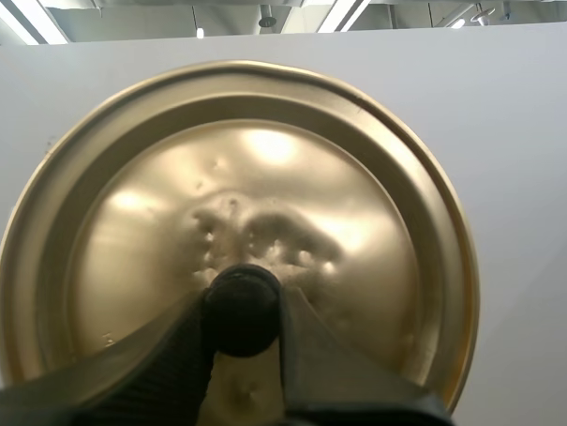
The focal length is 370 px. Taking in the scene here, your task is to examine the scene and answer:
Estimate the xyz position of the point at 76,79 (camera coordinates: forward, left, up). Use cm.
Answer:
(37.4, 21.4, 13.8)

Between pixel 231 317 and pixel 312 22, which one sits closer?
pixel 231 317

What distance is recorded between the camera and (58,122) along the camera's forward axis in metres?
0.369

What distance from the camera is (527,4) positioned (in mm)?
3329

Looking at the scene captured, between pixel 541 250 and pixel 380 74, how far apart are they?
32.7cm

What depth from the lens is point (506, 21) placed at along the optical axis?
127.03 inches

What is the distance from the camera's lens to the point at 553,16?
3396mm

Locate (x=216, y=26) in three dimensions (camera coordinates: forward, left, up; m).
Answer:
(2.845, 0.523, 1.464)

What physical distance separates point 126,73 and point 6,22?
7.807 ft

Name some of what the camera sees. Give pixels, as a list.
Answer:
- gold lid (288, 175)

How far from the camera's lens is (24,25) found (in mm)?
2079

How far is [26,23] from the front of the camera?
2.072 m

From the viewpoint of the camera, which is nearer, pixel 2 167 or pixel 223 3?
pixel 2 167

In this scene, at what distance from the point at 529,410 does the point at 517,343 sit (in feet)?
0.324

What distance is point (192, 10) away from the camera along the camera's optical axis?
8.769 feet

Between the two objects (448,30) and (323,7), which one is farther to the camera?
(323,7)

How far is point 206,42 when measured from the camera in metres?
0.404

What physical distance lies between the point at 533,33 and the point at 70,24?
279.0 cm
